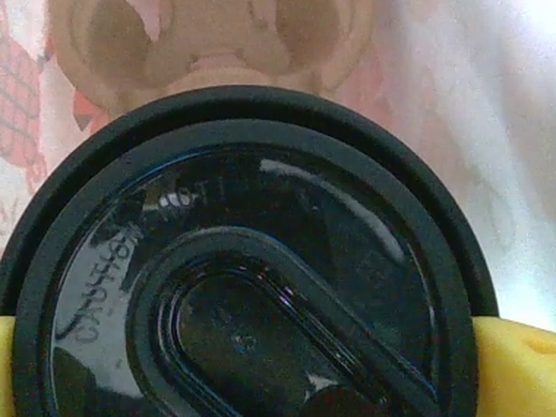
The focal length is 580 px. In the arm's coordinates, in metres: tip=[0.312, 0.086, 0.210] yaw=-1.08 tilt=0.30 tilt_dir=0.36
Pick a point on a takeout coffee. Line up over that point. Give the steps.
Takeout coffee: pixel (242, 305)
Where the gripper would land: (244, 347)
Gap right in the picture ~ -0.001 m
Gap up in the picture ~ 0.009 m
Picture right, in the arm's axes = (cos(yaw), sin(yaw)) = (cos(-1.08), sin(-1.08)) = (0.471, -0.882)
Picture up, in the arm's axes = (-sin(yaw), cos(yaw)) = (0.882, 0.471)
Move = gap right * picture right + gap up * picture up = -0.001 * (0.471, -0.882) + 0.009 * (0.882, 0.471) = (0.007, 0.005) m
Target = tip + move = (0.312, 0.086) + (0.007, 0.005) = (0.319, 0.091) m
Distance to move = sqrt(0.007**2 + 0.005**2) = 0.009 m
Lined up to begin with (within 0.02 m)? 0.009 < 0.02, so yes
